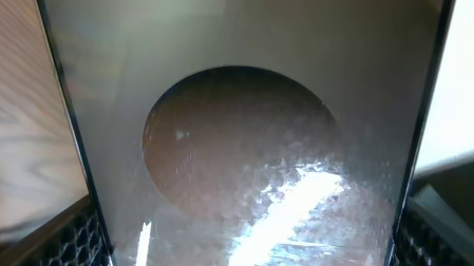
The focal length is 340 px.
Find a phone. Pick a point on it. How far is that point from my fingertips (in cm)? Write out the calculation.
Where the fingertips would meet: at (253, 213), depth ≈ 9.5 cm
Phone: at (246, 21), depth ≈ 7.1 cm
Ahead = object depth - fingertip depth = 7.1 - 9.5 = -2.4 cm
Right of the fingertips ≈ -0.1 cm
Down from the fingertips ≈ -4.8 cm
Straight-line distance = sqrt(ahead^2 + right^2 + down^2) = sqrt((-2.4)^2 + (-0.1)^2 + (-4.8)^2) = 5.4 cm
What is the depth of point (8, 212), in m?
0.45
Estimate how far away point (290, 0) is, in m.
0.07
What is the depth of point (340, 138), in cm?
8.2
